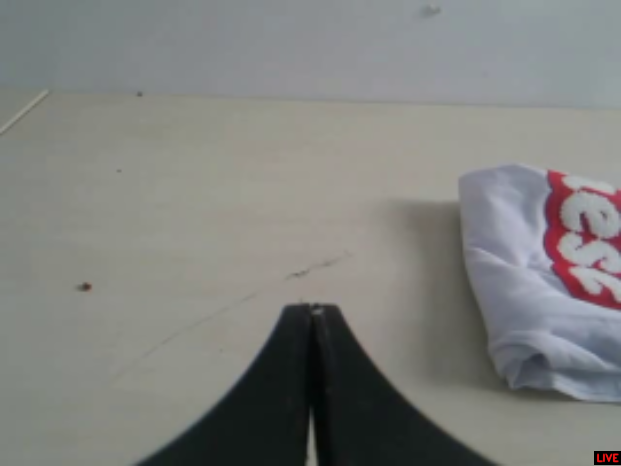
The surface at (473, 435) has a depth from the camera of 27.7 centimetres.
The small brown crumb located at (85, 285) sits 36.8 centimetres from the camera.
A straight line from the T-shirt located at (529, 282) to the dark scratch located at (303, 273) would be 16.5 centimetres long.
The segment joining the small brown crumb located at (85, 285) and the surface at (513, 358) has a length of 30.7 centimetres.
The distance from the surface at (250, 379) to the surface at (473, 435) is 24.4 centimetres.
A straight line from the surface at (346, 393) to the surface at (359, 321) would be 27.2 centimetres long.
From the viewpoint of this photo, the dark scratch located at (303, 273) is 38.4 centimetres away.
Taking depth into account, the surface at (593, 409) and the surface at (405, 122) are 40.8 centimetres apart.
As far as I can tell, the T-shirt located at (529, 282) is 32.6 centimetres from the camera.
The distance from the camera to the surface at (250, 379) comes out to 8.1 centimetres.
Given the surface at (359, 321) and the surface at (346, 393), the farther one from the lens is the surface at (359, 321).
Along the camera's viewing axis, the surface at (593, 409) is 29.3 centimetres out.
